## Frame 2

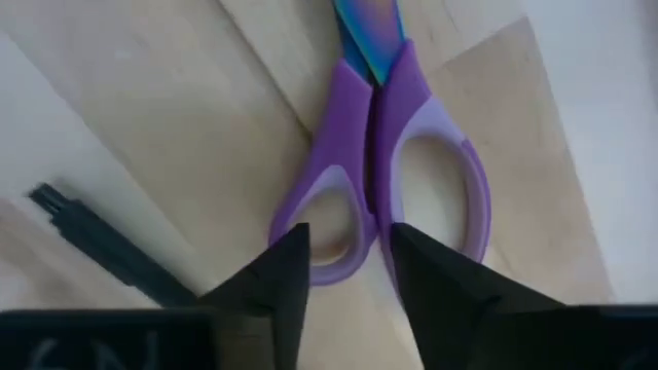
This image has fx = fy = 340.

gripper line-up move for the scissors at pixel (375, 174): right 4 mm / up 23 mm
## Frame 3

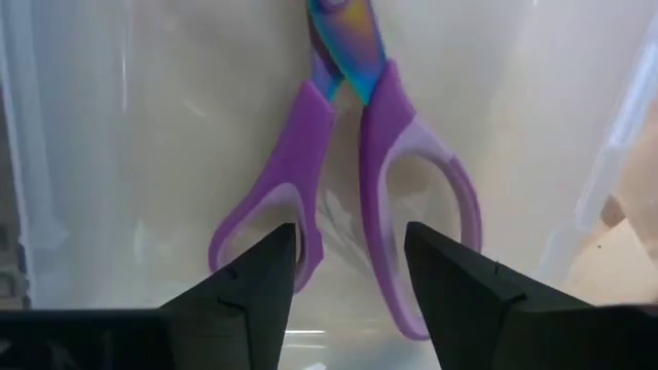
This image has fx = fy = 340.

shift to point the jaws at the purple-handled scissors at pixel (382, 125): right 6 mm / up 37 mm
